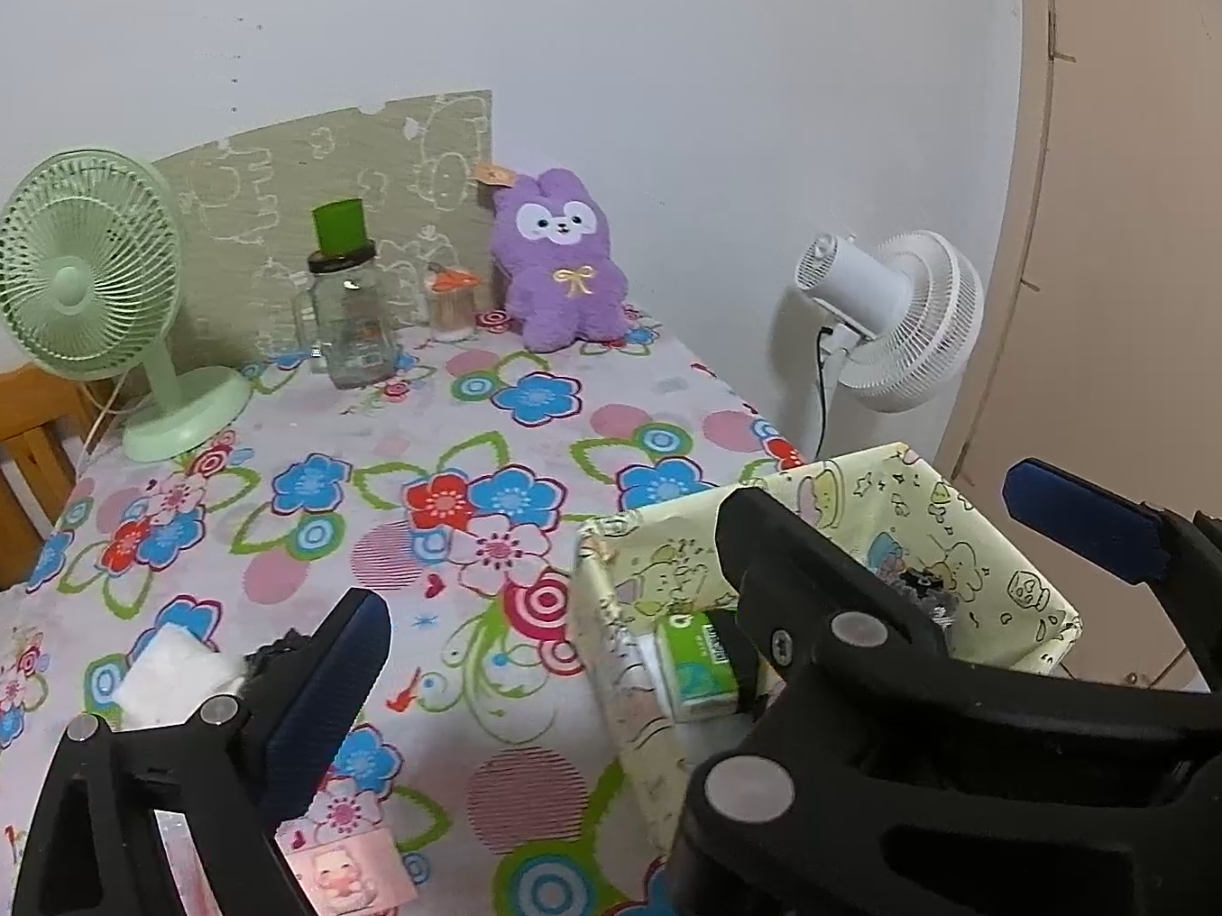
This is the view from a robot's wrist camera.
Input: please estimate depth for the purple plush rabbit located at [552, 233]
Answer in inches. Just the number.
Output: 22.7
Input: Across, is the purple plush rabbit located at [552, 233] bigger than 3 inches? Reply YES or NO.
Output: YES
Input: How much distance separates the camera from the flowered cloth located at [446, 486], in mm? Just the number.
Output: 413
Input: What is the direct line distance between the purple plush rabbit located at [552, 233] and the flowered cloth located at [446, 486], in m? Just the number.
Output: 0.313
